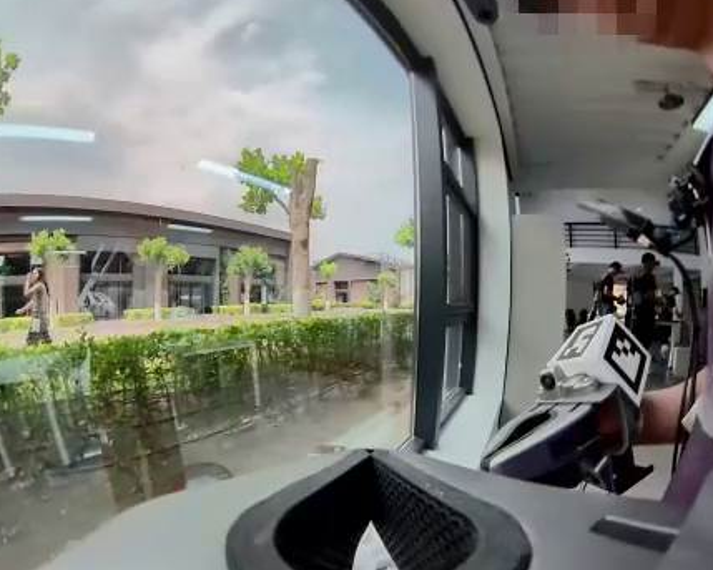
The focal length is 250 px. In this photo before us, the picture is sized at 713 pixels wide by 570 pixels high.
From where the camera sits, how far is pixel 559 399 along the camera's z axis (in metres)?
0.179

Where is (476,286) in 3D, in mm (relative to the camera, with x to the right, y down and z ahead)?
(865, -7, 1726)

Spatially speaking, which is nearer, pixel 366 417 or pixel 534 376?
pixel 366 417

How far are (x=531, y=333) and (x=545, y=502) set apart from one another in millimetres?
1849

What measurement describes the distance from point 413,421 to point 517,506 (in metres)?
1.190

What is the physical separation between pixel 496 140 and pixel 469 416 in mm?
1992

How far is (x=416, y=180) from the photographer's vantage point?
1.122m

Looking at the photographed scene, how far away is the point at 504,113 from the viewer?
1579 mm

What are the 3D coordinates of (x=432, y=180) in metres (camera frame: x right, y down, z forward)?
(0.335, -0.476, 1.089)

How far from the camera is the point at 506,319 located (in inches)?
62.12

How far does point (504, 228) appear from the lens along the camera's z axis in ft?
5.380

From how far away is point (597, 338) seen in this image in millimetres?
178

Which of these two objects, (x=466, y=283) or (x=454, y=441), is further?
(x=466, y=283)

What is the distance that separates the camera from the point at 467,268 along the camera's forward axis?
5.401 ft

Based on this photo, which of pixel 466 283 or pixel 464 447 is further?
pixel 466 283

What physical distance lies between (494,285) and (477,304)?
18.5 centimetres

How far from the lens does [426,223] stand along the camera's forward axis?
109.4cm

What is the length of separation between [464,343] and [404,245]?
1.024 metres

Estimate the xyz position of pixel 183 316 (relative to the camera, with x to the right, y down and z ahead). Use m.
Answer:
(-0.395, 0.059, 0.510)

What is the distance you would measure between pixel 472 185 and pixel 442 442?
175.8cm

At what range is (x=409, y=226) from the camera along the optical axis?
3.738 feet
